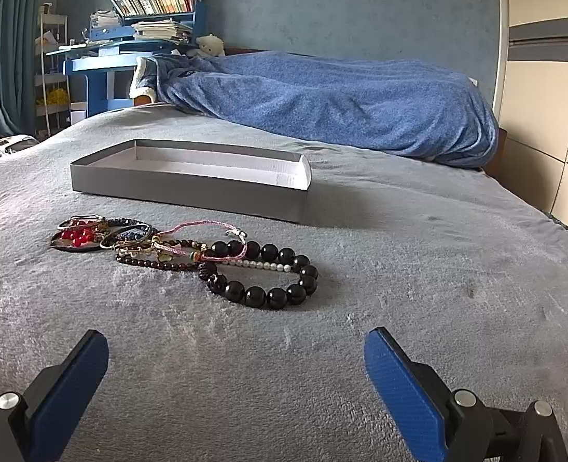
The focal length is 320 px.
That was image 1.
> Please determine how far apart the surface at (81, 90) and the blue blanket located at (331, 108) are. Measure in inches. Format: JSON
{"estimate_in": 71.1}
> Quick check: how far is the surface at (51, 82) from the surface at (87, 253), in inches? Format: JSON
{"estimate_in": 89.2}
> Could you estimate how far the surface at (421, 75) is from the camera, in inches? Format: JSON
{"estimate_in": 42.3}
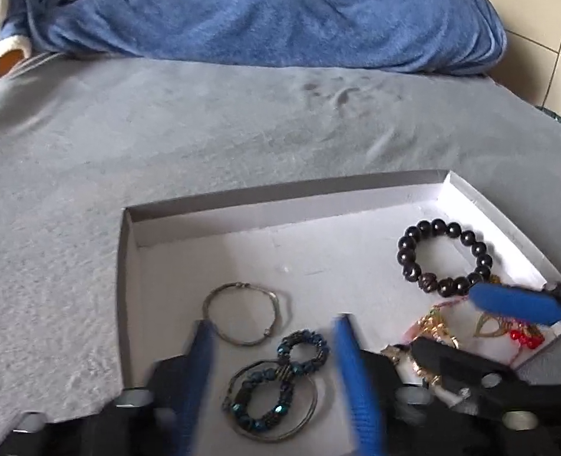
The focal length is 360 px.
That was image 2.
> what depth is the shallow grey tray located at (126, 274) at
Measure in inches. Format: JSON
{"estimate_in": 7.9}
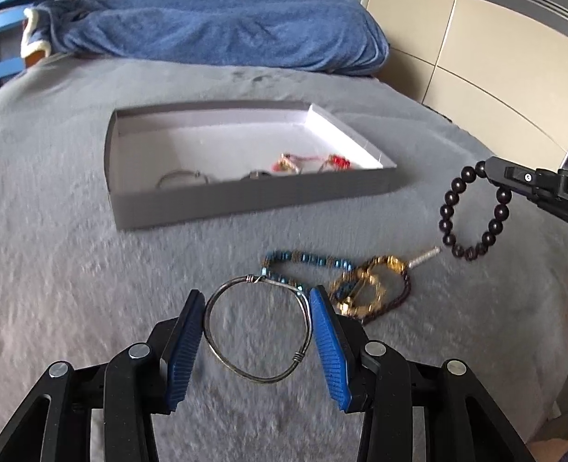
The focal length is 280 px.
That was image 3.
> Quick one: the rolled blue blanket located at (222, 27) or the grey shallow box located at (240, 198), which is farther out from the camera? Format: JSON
{"estimate": "rolled blue blanket"}
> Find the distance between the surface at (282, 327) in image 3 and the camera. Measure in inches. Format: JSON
{"estimate_in": 6.5}
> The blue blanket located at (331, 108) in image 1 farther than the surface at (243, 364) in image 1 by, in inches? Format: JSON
{"estimate_in": 34.4}
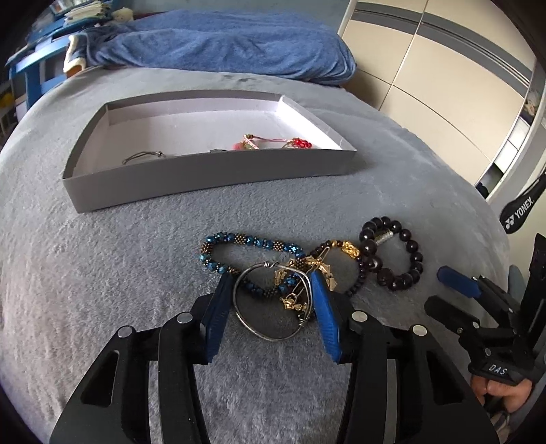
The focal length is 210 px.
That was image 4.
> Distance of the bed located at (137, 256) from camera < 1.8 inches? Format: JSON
{"estimate": false}
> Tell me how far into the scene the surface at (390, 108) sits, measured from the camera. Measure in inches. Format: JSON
{"estimate_in": 46.5}
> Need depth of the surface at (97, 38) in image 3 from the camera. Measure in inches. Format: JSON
{"estimate_in": 23.2}
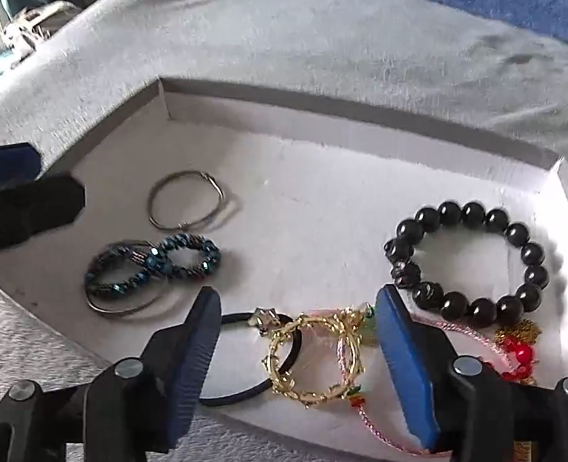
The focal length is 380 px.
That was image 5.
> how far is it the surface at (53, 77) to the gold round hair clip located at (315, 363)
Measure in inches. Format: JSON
{"estimate_in": 15.1}
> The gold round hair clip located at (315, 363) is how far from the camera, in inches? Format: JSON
{"estimate_in": 5.9}
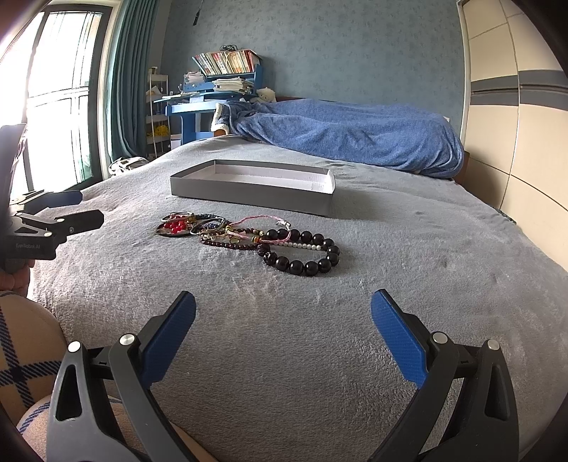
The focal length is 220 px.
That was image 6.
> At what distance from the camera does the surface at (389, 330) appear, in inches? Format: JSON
{"estimate_in": 3.3}
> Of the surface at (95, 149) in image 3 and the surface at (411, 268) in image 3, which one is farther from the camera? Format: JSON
{"estimate": "surface at (95, 149) in image 3"}
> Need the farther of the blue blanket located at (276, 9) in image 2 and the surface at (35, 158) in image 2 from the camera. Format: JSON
{"estimate": "blue blanket located at (276, 9) in image 2"}
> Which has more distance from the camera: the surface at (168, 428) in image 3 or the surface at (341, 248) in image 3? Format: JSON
{"estimate": "surface at (341, 248) in image 3"}
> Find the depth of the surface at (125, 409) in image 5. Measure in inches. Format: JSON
{"estimate_in": 2.5}
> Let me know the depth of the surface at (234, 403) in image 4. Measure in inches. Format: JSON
{"estimate_in": 2.9}
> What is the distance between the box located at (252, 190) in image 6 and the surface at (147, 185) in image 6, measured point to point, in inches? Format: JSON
{"estimate_in": 11.1}
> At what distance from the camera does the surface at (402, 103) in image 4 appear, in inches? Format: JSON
{"estimate_in": 42.3}
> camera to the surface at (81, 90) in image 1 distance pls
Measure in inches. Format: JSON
{"estimate_in": 69.2}
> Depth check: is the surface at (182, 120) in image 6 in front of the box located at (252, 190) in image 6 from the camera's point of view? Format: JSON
{"estimate": false}
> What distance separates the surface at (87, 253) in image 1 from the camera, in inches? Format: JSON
{"estimate_in": 8.8}
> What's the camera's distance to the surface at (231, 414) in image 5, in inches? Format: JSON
{"estimate_in": 5.4}
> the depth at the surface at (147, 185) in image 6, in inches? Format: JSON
{"estimate_in": 16.7}
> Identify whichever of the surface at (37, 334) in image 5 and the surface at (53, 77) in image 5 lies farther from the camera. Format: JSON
{"estimate": "surface at (53, 77) in image 5"}
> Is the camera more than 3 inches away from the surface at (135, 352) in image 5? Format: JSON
{"estimate": true}
